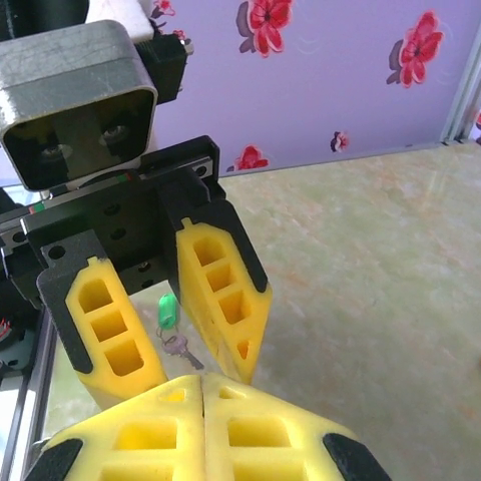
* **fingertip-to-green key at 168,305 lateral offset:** Left 3.2 centimetres
